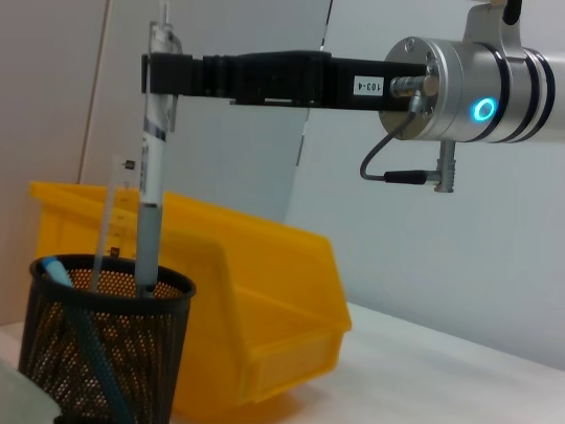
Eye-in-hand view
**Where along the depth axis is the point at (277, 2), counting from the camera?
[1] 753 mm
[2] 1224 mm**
1

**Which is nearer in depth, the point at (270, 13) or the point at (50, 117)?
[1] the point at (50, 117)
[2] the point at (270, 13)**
1

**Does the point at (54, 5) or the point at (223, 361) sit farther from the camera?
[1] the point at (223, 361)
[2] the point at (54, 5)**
2

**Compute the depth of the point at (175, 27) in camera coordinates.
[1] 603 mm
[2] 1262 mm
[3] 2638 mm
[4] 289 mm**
1

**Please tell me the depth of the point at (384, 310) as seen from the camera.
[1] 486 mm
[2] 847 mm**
2

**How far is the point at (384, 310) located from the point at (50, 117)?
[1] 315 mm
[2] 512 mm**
2

